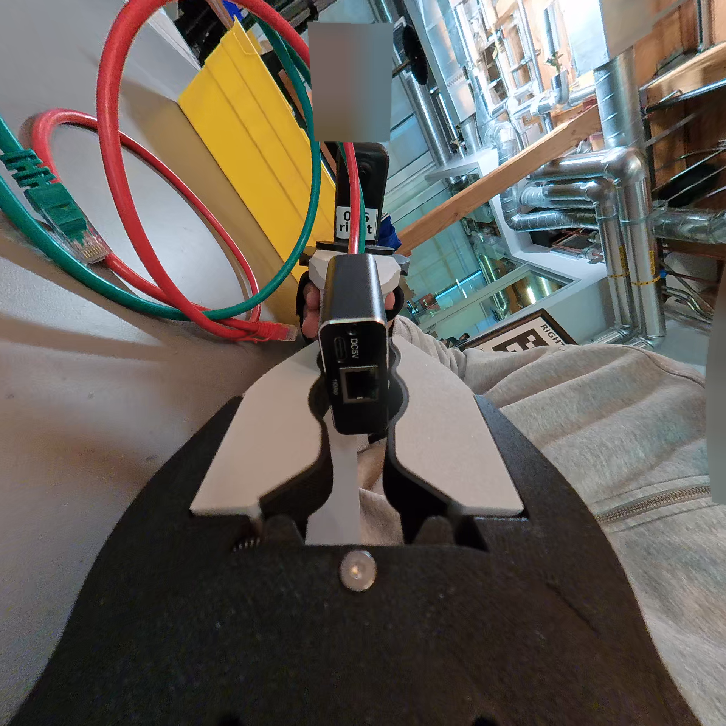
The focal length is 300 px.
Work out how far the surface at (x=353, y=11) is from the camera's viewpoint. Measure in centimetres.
499
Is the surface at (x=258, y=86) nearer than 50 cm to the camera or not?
Yes.
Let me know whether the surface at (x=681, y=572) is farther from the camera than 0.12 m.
Yes.
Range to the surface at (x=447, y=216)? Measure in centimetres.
278
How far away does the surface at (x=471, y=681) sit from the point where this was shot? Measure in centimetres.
4
